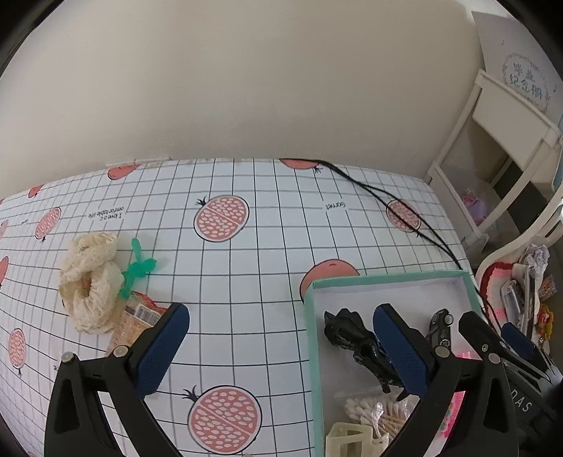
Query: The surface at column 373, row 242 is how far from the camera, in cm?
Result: Its depth is about 24.6 cm.
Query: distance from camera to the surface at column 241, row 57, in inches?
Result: Roughly 10.2 in.
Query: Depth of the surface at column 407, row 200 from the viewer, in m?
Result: Its depth is about 0.307 m.
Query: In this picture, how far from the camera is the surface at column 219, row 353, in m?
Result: I'd estimate 0.154 m.
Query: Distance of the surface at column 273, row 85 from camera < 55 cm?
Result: yes
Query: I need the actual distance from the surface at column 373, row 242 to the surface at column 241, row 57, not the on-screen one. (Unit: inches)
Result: Estimated: 13.0 in.
